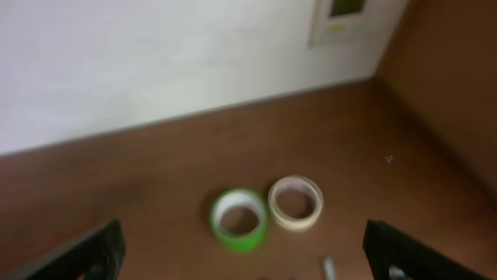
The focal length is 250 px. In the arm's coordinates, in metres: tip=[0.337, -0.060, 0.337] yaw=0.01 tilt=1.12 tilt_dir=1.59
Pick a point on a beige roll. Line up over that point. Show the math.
Beige roll: pixel (295, 203)
Where the gripper would land: below the image
Offset right in the image ≈ 0.087 m
Offset up in the image ≈ 0.174 m
Image right, in the arm's axes = (cos(yaw), sin(yaw)) = (cos(0.01), sin(0.01)) = (1.000, 0.010)
Image up, in the arm's axes = (-sin(yaw), cos(yaw)) = (-0.010, 1.000)
Move = offset right · image right + offset up · image up = 0.087 · (1.000, 0.010) + 0.174 · (-0.010, 1.000) = (0.085, 0.175) m
Goal = tip + move = (0.337, -0.060) + (0.085, 0.175) = (0.422, 0.115) m
Distance to move = √(0.085² + 0.175²) = 0.195 m
Lined up already (within 0.02 m)? 0.195 ≥ 0.02, so no
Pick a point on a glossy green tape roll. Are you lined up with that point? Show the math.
Glossy green tape roll: pixel (238, 220)
Where the gripper would land: below the image
Offset right in the image ≈ -0.019 m
Offset up in the image ≈ 0.141 m
Image right, in the arm's axes = (cos(yaw), sin(yaw)) = (cos(0.01), sin(0.01)) = (1.000, 0.010)
Image up, in the arm's axes = (-sin(yaw), cos(yaw)) = (-0.010, 1.000)
Move = offset right · image right + offset up · image up = -0.019 · (1.000, 0.010) + 0.141 · (-0.010, 1.000) = (-0.020, 0.141) m
Goal = tip + move = (0.337, -0.060) + (-0.020, 0.141) = (0.317, 0.081) m
Distance to move = √((-0.020)² + 0.141²) = 0.142 m
Lined up (within 0.02 m)? 0.142 ≥ 0.02, so no
